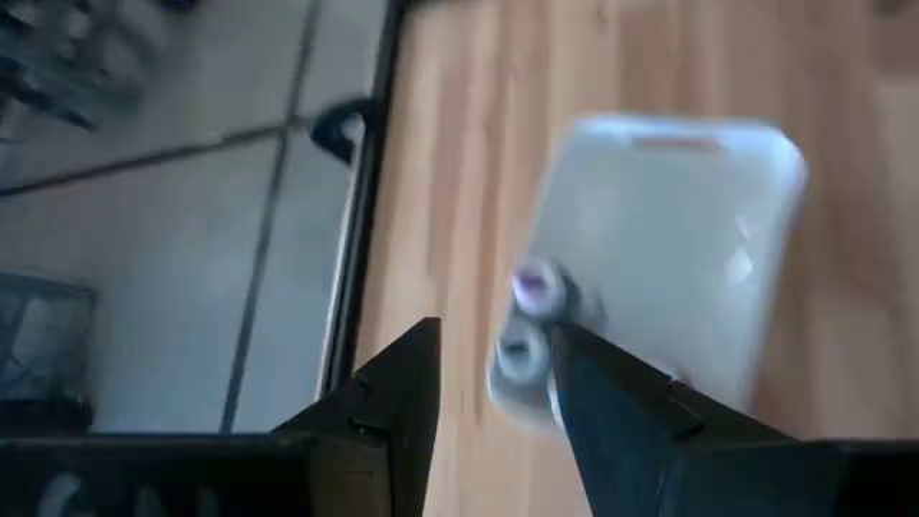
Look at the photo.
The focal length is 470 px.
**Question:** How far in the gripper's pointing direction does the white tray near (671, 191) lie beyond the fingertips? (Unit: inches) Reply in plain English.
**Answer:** In the gripper's forward direction, the gap from the tips to the white tray near (671, 191) measures 9.3in.

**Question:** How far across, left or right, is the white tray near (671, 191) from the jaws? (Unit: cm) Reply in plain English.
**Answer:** The lateral move that lines the hand up with the white tray near (671, 191) is 14.0cm right.

